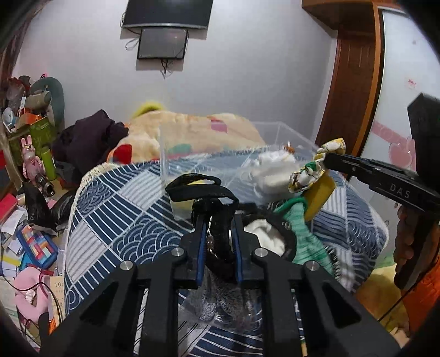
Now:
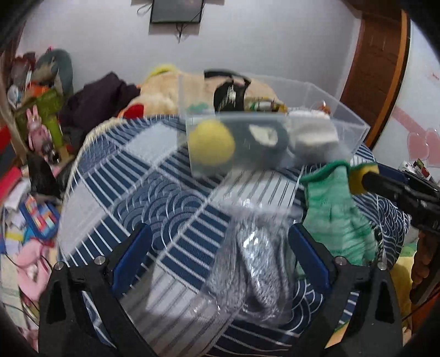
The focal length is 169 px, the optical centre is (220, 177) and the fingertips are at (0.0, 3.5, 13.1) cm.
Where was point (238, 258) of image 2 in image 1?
[208, 280]
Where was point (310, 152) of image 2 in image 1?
[275, 191]
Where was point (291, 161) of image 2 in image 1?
[258, 201]
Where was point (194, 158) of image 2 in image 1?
[175, 204]
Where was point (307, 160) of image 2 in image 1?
[273, 198]
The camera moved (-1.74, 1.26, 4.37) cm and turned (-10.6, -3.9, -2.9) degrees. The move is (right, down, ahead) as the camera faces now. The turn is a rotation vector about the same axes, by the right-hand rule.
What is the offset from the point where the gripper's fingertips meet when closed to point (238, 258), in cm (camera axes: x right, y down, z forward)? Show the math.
Match in image 1: (208, 280)
Lens distortion: too large to triangulate
Depth ≈ 11.1 cm
Right of the camera ≈ 1.3 cm
Down from the camera ≈ 5.8 cm
From the fingertips = (right, down, depth) - fingertips = (1.3, 5.8, 11.1) - (0.0, 3.5, 13.1) = (1.3, 2.3, -2.0) cm
If I closed now, would that point be between the fingertips? maybe
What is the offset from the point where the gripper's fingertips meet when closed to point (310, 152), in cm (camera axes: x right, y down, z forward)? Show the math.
Match in image 1: (275, 191)
Lens distortion: too large to triangulate
Depth ≈ 18.9 cm
Right of the camera ≈ 11.2 cm
Down from the camera ≈ -3.1 cm
From the fingertips = (right, down, depth) - fingertips = (11.2, -3.1, 18.9) - (0.0, 3.5, 13.1) = (11.2, -6.6, 5.8) cm
If I closed now, would that point be between the fingertips? no
